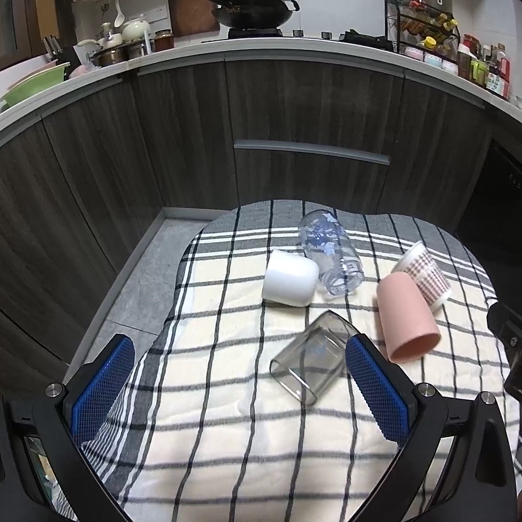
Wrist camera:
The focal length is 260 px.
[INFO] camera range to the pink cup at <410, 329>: 24.4 cm.
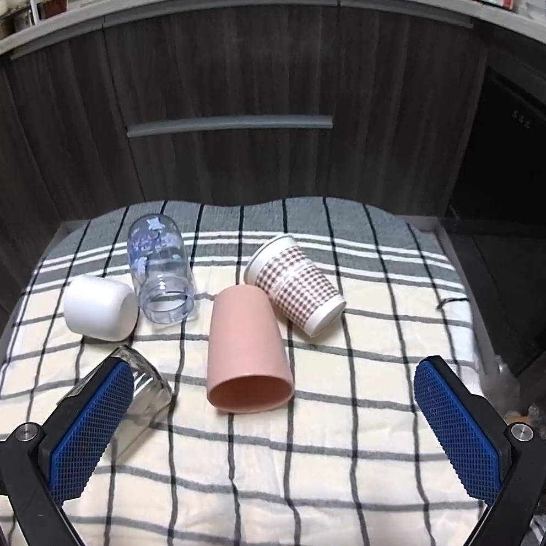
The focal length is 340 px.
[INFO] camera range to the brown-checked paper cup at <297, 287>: 32.8 cm.
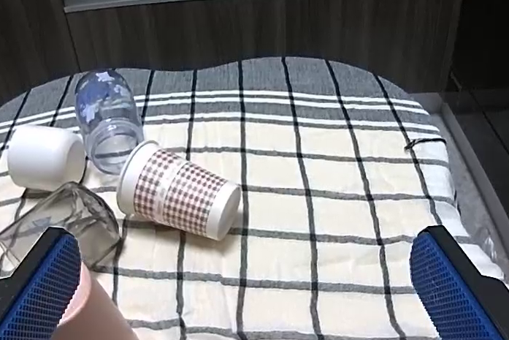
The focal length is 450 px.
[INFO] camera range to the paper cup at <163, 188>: 37.2 cm.
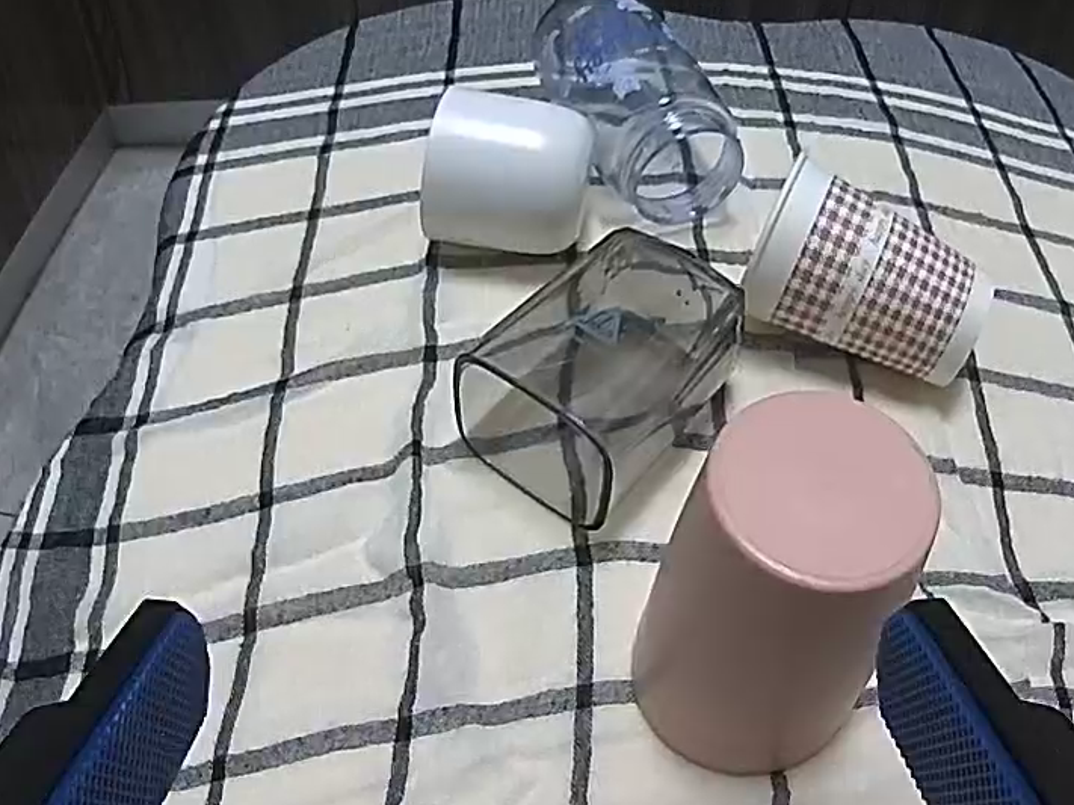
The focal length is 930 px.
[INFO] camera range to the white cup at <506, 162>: 37.1 cm.
